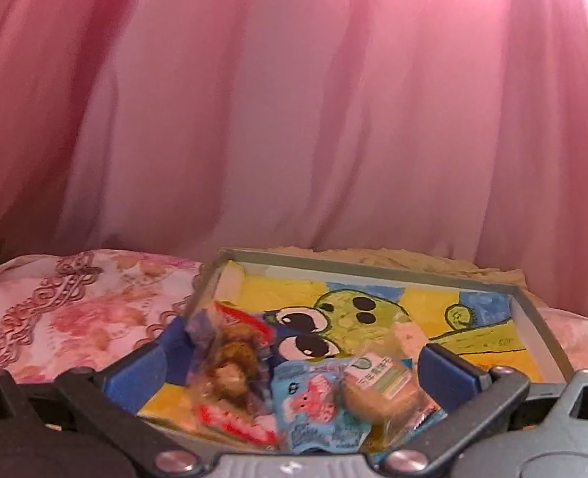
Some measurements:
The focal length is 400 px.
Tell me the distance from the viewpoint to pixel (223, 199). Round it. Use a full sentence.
From where the picture was taken, pixel (223, 199) is about 56 cm away.
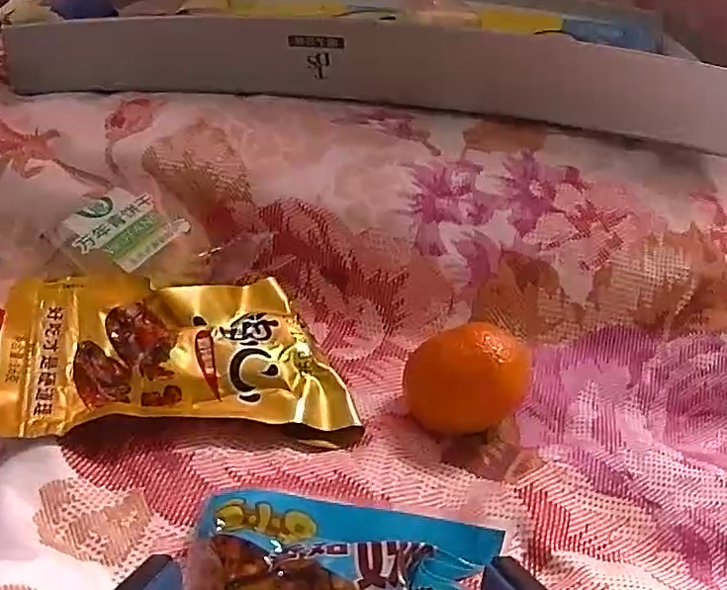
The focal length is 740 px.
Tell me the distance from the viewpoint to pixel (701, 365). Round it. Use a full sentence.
From where the picture was taken, pixel (701, 365) is about 23 cm away.
